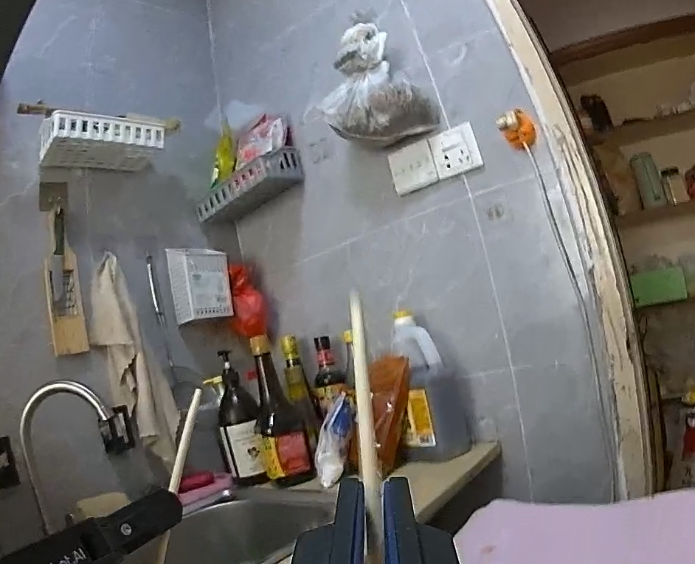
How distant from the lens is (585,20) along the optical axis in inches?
64.78

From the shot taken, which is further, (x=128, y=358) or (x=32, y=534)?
(x=128, y=358)

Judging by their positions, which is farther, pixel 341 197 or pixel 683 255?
pixel 683 255

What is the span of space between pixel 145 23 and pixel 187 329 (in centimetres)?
88.7

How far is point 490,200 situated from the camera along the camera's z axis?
28.65 inches

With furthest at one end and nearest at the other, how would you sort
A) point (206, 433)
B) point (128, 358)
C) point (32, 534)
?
1. point (206, 433)
2. point (128, 358)
3. point (32, 534)

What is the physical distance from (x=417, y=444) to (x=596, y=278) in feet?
1.284

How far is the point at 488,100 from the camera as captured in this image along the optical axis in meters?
0.726

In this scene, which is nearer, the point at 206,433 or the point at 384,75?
the point at 384,75

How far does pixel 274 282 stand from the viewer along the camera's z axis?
1.032 m

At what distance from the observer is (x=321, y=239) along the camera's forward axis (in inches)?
37.15

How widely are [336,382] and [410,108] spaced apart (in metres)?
0.525

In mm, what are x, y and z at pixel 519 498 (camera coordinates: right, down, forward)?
(298, 363, 676)

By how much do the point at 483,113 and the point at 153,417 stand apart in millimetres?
783

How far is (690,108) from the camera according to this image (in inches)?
56.28

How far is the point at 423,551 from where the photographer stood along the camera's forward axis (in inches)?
3.08

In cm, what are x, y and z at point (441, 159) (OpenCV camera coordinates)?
(16.1, -22.0, 77.1)

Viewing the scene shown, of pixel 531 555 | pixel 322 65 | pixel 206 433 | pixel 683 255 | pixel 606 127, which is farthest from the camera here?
pixel 606 127

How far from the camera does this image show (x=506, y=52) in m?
0.703

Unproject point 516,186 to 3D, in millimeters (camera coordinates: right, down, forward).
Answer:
(271, -165, 700)

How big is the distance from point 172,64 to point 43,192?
54.6 cm

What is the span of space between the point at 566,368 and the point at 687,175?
152.2cm

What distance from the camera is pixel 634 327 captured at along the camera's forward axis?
24.82 inches
